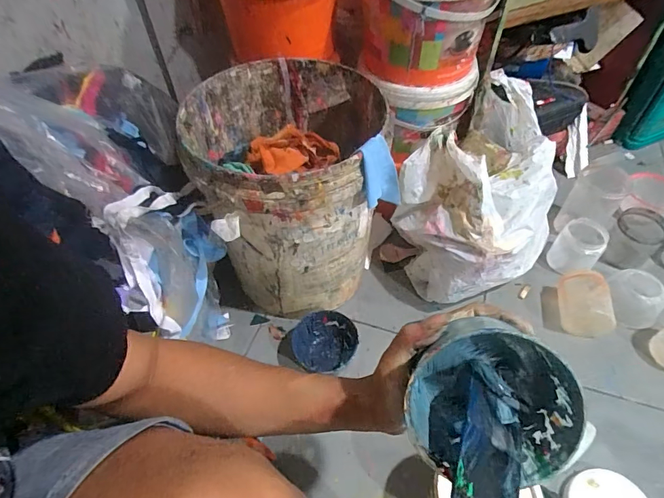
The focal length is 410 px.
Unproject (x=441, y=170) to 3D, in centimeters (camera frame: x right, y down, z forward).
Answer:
(19.0, -13.6, 70.5)

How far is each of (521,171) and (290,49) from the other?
0.432 m

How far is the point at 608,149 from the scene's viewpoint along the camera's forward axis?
1111 millimetres

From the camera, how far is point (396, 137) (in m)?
0.758

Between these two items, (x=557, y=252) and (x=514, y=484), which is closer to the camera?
(x=514, y=484)

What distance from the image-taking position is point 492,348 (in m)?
0.300

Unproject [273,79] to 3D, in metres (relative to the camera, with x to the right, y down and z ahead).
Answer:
(-0.100, -0.289, 0.695)

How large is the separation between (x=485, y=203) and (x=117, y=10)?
772mm

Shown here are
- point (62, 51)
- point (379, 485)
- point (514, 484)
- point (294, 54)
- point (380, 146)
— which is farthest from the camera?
point (62, 51)

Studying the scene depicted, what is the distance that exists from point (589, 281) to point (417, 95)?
1.516ft

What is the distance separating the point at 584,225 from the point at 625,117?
44.3cm

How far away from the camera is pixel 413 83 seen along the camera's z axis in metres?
0.684

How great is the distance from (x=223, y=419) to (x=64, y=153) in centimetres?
43.8

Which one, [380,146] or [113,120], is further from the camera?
[113,120]

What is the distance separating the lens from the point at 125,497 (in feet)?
0.761

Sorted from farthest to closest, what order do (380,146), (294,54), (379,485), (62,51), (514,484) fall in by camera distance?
(62,51) → (294,54) → (379,485) → (380,146) → (514,484)

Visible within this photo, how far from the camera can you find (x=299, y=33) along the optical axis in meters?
0.664

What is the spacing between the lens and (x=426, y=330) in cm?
28.1

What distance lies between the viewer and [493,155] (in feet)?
2.330

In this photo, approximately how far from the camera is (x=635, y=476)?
614 mm

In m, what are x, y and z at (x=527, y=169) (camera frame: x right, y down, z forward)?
(0.309, -0.125, 0.645)

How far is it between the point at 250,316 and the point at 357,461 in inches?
12.78

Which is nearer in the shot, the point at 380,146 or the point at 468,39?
the point at 380,146
